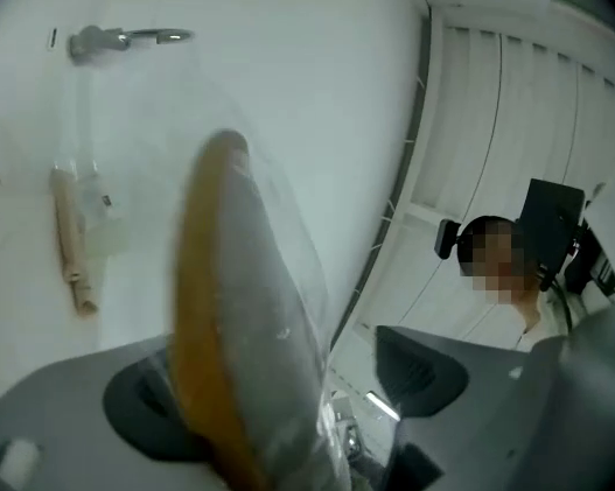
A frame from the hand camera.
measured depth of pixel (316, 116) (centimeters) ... 62.0
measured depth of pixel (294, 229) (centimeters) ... 78.2
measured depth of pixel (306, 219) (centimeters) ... 83.5
